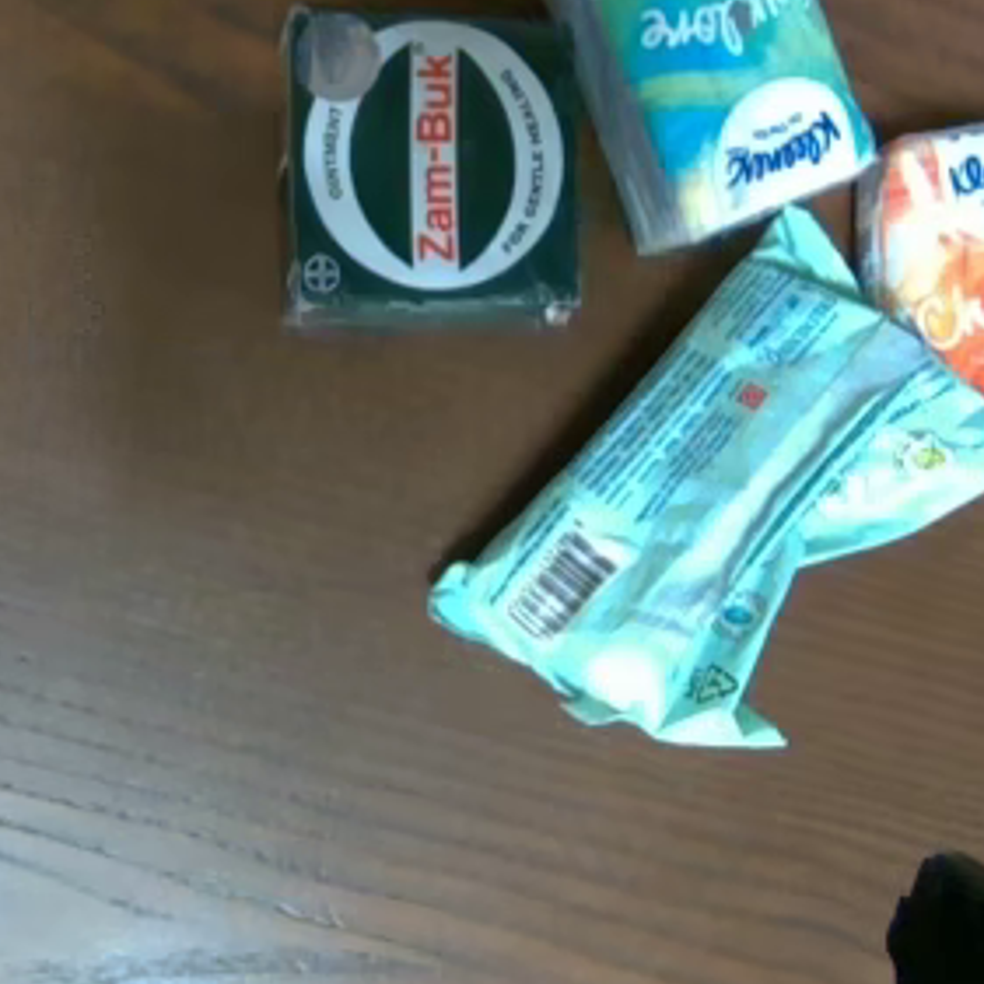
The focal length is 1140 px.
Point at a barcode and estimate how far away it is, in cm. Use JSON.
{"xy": [583, 569], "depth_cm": 24.4}
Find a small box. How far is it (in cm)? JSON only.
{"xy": [435, 96], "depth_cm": 23.8}
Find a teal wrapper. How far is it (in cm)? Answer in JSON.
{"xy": [800, 442], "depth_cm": 24.1}
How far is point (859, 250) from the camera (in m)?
0.267
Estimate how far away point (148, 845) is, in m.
0.259
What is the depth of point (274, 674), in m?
0.262
